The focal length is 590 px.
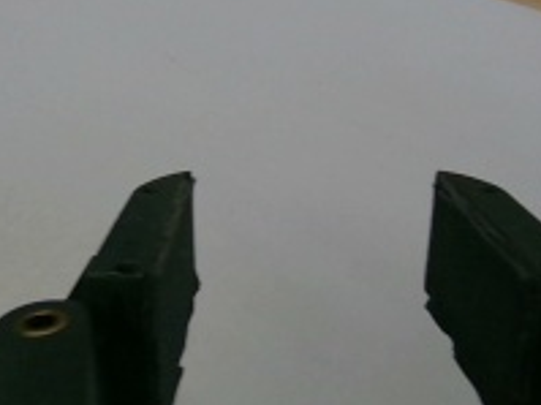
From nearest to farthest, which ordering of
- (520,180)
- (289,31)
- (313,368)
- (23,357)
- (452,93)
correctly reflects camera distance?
(23,357) → (313,368) → (520,180) → (452,93) → (289,31)

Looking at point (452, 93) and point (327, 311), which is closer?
point (327, 311)

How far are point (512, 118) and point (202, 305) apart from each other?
0.176m

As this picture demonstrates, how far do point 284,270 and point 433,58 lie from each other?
0.167 meters

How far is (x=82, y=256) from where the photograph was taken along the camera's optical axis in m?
0.214

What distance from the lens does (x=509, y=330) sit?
7.5cm

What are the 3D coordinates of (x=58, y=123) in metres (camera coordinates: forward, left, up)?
(0.267, 0.097, 0.036)

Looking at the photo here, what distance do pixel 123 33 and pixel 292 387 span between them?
22.5cm

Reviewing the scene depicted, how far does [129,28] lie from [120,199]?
136mm

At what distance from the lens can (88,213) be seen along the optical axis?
22.9 cm

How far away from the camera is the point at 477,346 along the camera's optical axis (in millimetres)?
85

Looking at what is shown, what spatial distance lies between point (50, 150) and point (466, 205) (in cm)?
20.9

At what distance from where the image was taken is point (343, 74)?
0.991 feet

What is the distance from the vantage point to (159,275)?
7.5 centimetres

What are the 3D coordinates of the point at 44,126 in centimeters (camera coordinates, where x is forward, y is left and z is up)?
(26.6, 10.3, 3.5)

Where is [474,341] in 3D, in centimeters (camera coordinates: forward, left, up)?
(8.5, -2.9, -2.0)

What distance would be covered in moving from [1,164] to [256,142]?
0.109 meters

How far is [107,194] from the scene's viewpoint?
23.7 centimetres

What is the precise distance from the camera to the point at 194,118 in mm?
273

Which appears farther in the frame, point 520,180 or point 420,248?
point 520,180

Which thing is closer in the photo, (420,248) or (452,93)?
(420,248)

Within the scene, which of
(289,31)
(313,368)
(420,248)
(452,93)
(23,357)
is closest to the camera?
(23,357)

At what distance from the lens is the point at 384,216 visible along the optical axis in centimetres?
23.3
